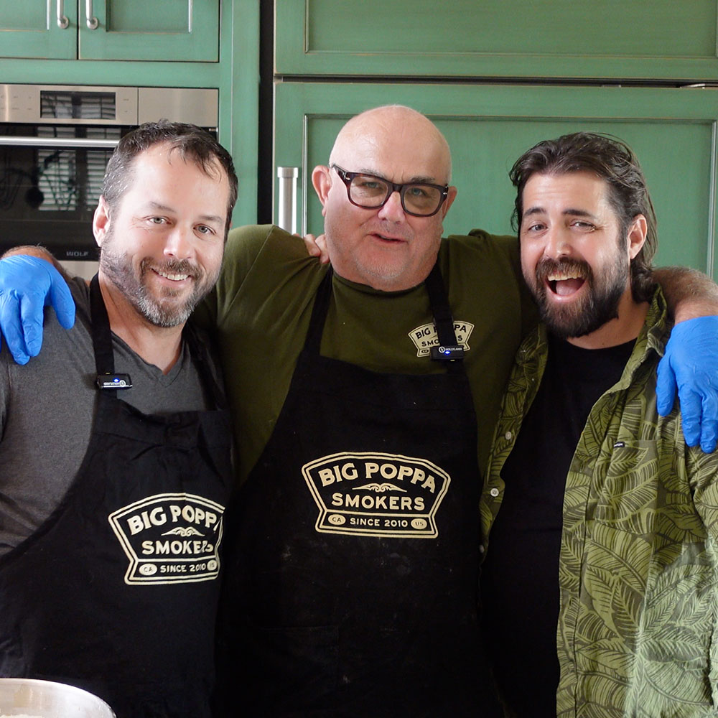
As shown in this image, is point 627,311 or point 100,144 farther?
point 100,144

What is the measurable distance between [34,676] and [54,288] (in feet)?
1.58

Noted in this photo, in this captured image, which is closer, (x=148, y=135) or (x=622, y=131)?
(x=148, y=135)

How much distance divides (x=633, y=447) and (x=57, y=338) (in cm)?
79

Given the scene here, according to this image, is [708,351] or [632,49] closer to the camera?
[708,351]

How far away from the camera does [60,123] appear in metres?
2.00

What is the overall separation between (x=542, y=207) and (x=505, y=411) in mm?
322

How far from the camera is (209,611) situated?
44.6 inches

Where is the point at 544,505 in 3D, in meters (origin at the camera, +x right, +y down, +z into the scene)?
(0.27, 0.21, 1.22)

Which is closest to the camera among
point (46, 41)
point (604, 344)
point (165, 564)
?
point (165, 564)

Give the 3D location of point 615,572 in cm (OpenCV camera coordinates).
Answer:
(34, 28, 112)

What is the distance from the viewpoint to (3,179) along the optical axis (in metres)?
2.05

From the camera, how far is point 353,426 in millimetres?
1262

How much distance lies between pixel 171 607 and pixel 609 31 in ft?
5.45

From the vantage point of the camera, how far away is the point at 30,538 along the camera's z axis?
1030mm

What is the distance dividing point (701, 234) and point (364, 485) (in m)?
1.26

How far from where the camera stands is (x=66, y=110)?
1995 millimetres

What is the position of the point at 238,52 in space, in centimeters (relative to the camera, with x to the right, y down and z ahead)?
(-28, -73, 200)

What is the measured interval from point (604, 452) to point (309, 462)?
422 millimetres

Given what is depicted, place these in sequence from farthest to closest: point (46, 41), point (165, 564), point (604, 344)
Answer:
point (46, 41) → point (604, 344) → point (165, 564)

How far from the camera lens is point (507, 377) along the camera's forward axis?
4.47ft

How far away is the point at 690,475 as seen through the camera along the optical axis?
112cm

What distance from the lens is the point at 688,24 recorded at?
201 cm
